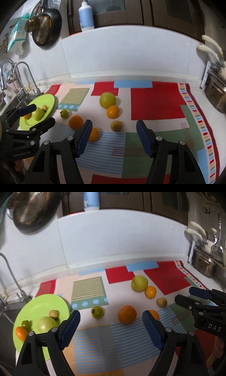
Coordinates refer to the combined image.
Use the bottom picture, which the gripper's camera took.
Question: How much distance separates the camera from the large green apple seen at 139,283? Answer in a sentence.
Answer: The large green apple seen at 139,283 lies at roughly 9.6 in from the camera.

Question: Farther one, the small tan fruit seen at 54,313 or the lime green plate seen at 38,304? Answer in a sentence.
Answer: Of the small tan fruit seen at 54,313 and the lime green plate seen at 38,304, the one with the larger depth is the lime green plate.

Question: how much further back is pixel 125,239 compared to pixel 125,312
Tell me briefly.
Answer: The extra depth of pixel 125,239 over pixel 125,312 is 6.1 in.

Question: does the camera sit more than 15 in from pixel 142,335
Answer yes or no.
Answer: no

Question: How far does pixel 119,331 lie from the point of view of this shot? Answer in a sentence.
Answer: Relative to the camera, pixel 119,331 sits at a depth of 6.9 in.

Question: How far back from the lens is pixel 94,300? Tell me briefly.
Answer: Pixel 94,300 appears at a camera distance of 9.9 in.

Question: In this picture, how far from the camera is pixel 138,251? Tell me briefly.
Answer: The image puts pixel 138,251 at a depth of 14.8 in.

